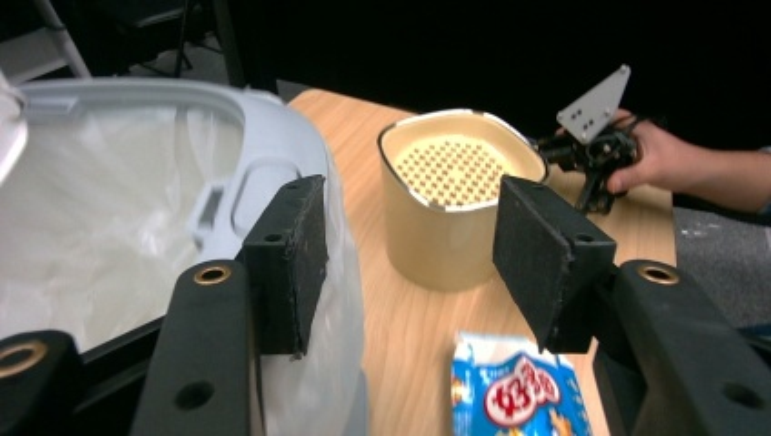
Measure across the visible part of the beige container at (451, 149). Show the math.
Actual size ≈ 18.6 cm
Edge pixels: (458, 109), (473, 284)
Size in the image = √((473 - 458)² + (284 - 109)²) = 176 px
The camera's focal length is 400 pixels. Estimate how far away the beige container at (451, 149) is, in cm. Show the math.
Distance = focal length · actual size / size in the image = 400 · 18.6 / 176 = 42.3 cm
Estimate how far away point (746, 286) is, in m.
1.227
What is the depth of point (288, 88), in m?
1.661
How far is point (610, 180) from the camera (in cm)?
43.1
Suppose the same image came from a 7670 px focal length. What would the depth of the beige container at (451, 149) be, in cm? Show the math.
Distance = focal length · actual size / size in the image = 7670 · 18.6 / 176 = 810.6 cm
